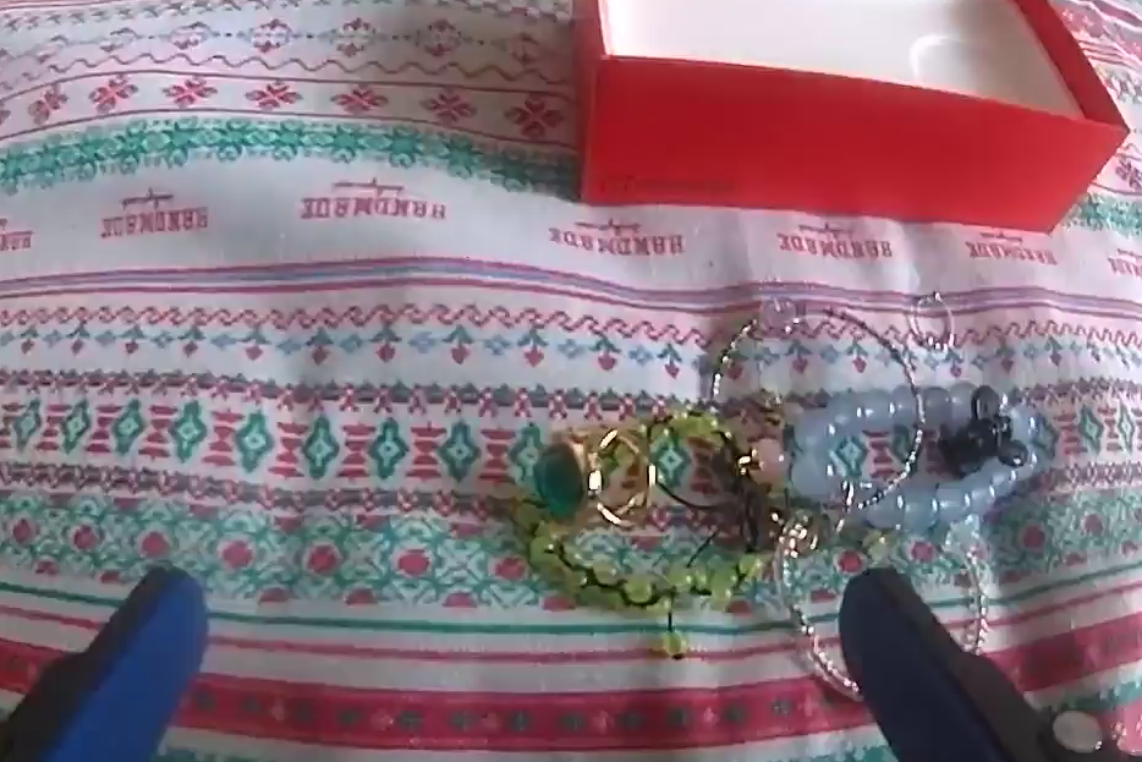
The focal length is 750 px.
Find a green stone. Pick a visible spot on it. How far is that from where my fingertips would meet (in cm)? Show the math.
Where the fingertips would meet: pixel (516, 563), depth ≈ 13.1 cm
Green stone: pixel (559, 481), depth ≈ 16.9 cm
Forward = object depth − fingertip depth = 16.9 − 13.1 = 3.8 cm
Right of the fingertips ≈ 1.0 cm
Down from the fingertips ≈ -0.9 cm
Straight-line distance = √(forward² + right² + down²) = √(3.8² + 1.0² + (-0.9)²) = 4.0 cm
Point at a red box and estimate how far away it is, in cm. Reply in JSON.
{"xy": [708, 6], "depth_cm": 21.6}
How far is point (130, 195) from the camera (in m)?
0.208
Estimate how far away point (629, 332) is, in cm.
20.2
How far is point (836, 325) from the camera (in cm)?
20.5
